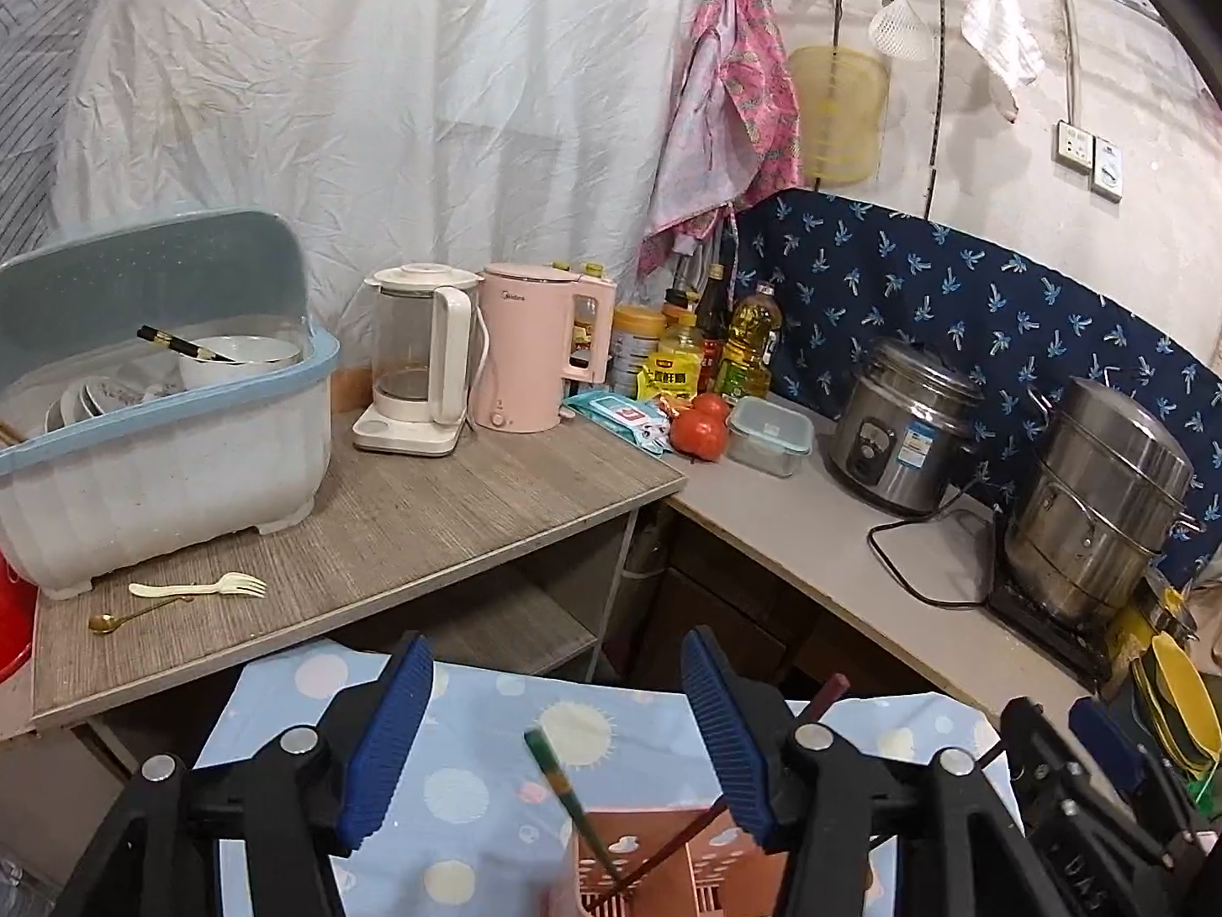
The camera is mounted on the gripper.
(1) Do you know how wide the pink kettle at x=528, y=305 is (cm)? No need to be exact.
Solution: 17 cm
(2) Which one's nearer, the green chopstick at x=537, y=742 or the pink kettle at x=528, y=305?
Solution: the green chopstick
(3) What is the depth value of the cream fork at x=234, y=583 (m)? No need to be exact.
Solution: 0.40 m
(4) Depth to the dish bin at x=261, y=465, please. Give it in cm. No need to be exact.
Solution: 41 cm
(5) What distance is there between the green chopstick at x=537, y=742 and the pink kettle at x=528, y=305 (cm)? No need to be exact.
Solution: 59 cm
